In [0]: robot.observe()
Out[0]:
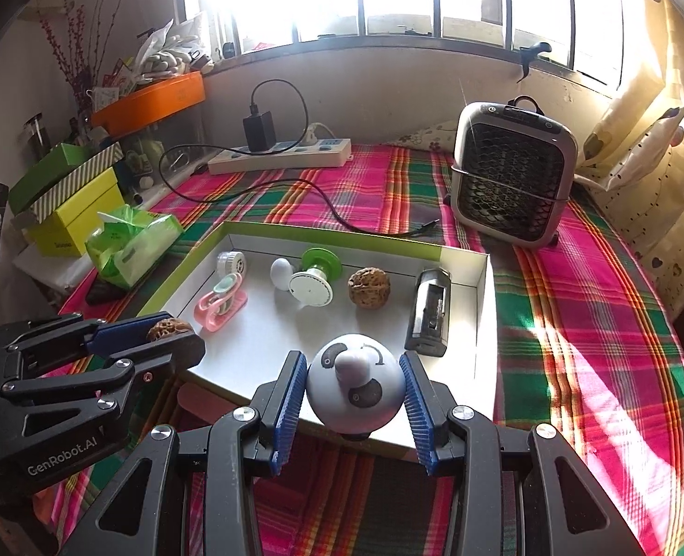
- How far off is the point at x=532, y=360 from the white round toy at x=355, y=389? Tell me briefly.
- Close to 0.145 m.
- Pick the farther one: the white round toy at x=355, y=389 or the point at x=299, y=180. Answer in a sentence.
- The point at x=299, y=180 is deeper.
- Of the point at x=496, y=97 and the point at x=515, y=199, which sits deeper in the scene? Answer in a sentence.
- That's the point at x=496, y=97.
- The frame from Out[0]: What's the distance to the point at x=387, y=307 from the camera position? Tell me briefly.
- 0.209 m, roughly.
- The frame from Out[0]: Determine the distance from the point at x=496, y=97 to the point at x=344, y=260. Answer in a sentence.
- That's roughly 0.456 m.
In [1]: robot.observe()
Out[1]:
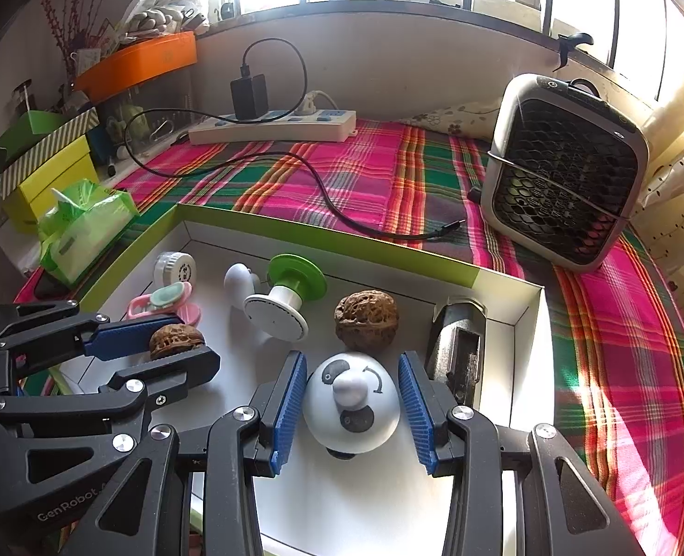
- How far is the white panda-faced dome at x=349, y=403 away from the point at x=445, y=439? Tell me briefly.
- About 0.040 m apart.
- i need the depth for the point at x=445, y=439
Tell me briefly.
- Roughly 0.069 m from the viewpoint.
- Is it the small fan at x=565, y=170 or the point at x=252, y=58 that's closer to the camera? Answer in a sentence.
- The nearer one is the small fan at x=565, y=170.
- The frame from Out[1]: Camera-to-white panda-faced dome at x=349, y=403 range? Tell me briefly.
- Estimated at 0.099 m.
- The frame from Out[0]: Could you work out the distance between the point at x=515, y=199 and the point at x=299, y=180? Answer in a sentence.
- They're about 0.269 m apart.
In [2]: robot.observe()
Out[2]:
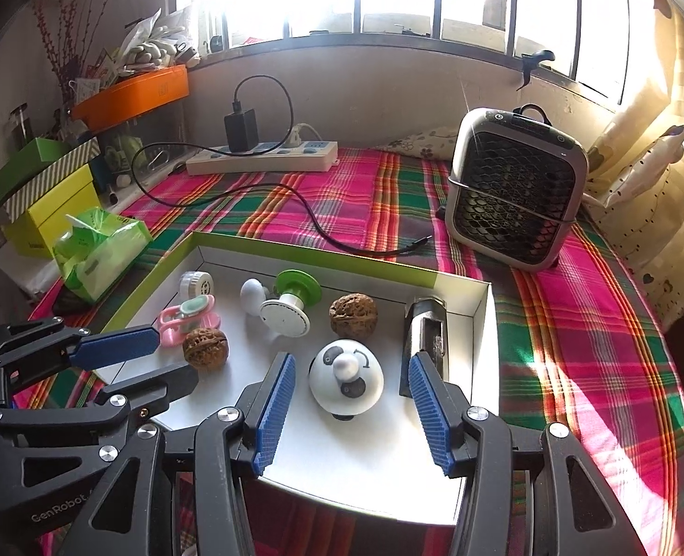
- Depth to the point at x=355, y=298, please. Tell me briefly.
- 0.172 m or so.
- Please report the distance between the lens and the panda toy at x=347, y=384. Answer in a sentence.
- It's roughly 0.140 m from the lens.
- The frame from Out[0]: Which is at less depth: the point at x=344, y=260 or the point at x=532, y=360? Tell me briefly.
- The point at x=532, y=360, I think.
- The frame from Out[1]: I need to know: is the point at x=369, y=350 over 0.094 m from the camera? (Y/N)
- Y
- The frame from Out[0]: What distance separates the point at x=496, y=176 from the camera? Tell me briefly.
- Maybe 0.221 m.
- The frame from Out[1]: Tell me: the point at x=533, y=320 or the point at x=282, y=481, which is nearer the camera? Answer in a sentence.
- The point at x=282, y=481 is closer.
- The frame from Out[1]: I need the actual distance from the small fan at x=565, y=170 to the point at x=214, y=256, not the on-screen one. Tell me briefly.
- Close to 0.247 m.
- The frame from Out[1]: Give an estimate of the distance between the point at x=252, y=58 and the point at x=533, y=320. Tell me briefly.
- About 0.588 m apart.
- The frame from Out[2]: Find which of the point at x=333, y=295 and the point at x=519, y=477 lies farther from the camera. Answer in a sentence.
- The point at x=333, y=295 is deeper.
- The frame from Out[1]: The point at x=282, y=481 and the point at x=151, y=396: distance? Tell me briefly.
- Roughly 0.064 m.
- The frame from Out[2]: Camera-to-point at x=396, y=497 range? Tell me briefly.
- About 0.111 m.
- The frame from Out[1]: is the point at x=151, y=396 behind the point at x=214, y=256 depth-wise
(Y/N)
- N
